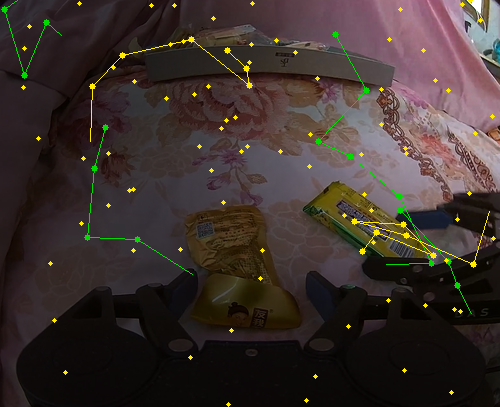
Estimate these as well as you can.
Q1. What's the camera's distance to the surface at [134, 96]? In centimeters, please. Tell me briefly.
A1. The surface at [134, 96] sits about 24.7cm away.

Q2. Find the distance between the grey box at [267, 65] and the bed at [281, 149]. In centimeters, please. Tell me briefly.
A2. Close to 10.9cm.

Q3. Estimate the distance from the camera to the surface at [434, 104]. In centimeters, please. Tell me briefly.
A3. 46.4cm from the camera.

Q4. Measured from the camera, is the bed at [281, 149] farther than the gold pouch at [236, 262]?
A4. Yes.

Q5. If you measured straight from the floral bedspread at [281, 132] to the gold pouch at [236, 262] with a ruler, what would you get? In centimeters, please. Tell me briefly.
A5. I get 18.6cm.

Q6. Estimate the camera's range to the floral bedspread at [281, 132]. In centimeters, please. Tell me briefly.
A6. It's about 28.2cm away.

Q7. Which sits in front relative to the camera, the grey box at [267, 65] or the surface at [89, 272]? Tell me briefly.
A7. Pretty sure it's the surface at [89, 272].

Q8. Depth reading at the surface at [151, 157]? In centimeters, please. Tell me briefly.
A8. The surface at [151, 157] sits about 24.1cm away.

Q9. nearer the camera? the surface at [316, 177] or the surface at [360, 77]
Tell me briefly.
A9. The surface at [316, 177] is closest.

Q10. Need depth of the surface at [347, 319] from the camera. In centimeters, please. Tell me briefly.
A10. The camera is 7.0cm from the surface at [347, 319].

